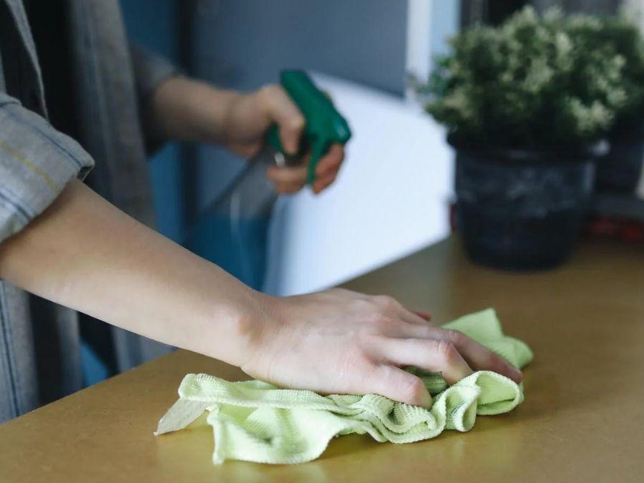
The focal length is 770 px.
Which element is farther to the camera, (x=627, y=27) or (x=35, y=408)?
(x=627, y=27)

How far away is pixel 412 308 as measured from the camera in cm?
87

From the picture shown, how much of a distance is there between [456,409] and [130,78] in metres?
0.60

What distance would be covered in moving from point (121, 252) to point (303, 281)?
1.62 metres

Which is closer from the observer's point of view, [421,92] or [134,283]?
[134,283]

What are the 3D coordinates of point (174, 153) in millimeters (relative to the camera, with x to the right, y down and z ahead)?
(-434, -259, 2278)

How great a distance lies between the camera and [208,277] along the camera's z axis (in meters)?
0.58

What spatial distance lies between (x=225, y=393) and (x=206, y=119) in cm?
58

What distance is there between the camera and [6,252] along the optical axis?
1.72 feet

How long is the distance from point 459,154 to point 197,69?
142cm

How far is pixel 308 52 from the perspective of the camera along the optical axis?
6.68ft

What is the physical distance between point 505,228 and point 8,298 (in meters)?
0.59

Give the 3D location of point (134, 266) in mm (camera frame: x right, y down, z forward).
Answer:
(-133, 18, 550)

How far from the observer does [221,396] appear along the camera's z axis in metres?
0.57

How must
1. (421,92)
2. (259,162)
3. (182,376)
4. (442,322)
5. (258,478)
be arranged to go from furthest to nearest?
(259,162)
(421,92)
(442,322)
(182,376)
(258,478)

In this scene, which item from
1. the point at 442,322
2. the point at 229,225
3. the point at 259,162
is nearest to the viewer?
the point at 442,322

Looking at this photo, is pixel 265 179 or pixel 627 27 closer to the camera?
pixel 627 27

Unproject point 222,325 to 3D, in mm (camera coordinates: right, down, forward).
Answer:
(-74, 63, 575)

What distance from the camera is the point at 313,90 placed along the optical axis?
97 cm

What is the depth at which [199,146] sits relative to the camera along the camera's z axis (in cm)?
226

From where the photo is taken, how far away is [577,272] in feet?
3.34

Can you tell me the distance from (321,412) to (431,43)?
1.28 meters

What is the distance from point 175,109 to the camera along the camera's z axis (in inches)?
42.0
